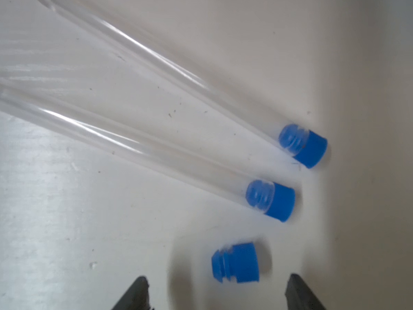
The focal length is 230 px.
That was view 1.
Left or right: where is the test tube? Left.
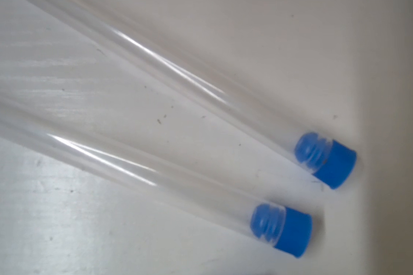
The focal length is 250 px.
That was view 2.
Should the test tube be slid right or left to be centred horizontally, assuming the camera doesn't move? Left.
